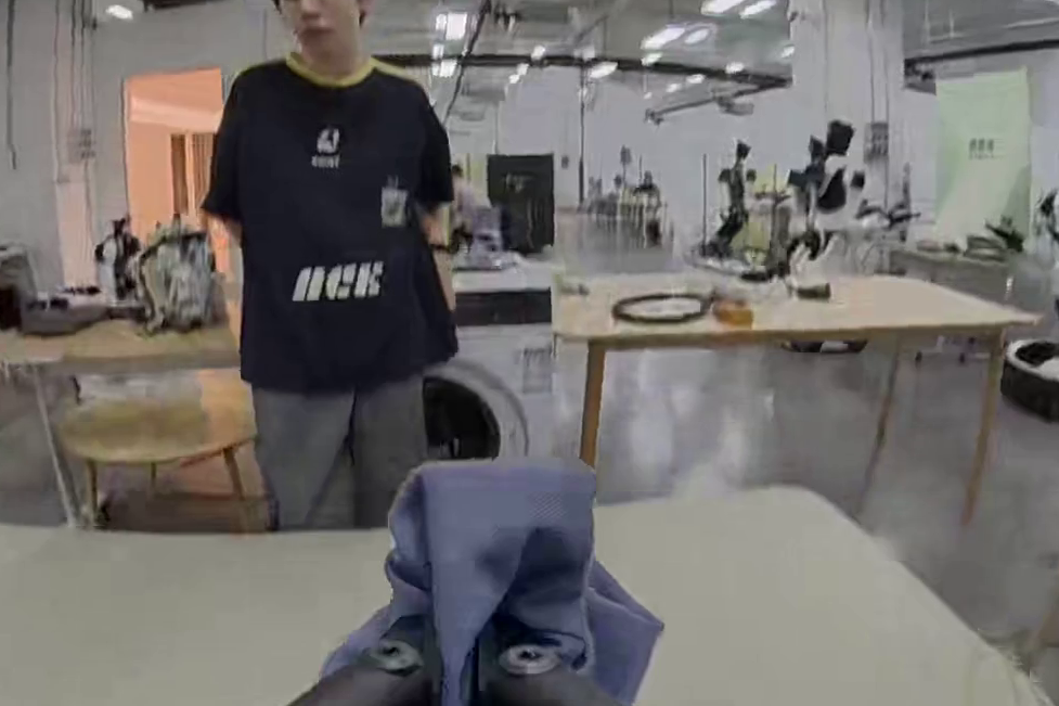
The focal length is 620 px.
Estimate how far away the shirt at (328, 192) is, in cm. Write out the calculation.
Real size ≈ 58.6 cm
Edges: (326, 83), (333, 392)
Apparent size = √((333 - 326)² + (392 - 83)²) = 309 px
Distance from the camera = focal length · real size / apparent size = 620 · 58.6 / 309 = 117.6 cm
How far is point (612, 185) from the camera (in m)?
7.098
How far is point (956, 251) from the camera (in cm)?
349.7
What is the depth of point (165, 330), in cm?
150.0
